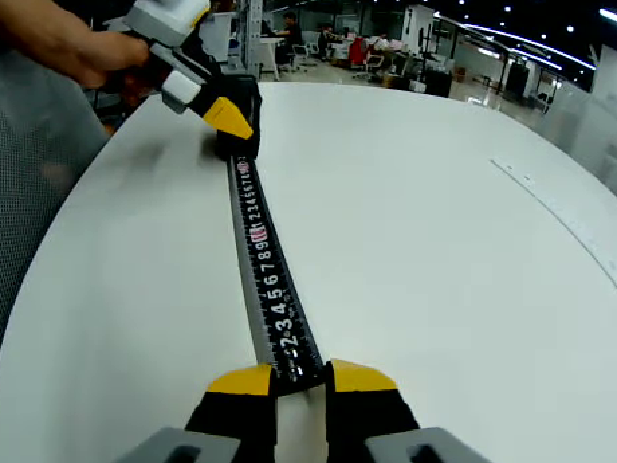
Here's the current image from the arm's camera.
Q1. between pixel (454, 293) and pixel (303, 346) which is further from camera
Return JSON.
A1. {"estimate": "pixel (454, 293)"}

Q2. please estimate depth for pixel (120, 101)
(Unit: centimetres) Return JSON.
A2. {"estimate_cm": 88.0}

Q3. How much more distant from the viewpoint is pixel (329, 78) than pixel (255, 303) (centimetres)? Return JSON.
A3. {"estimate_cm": 375.6}

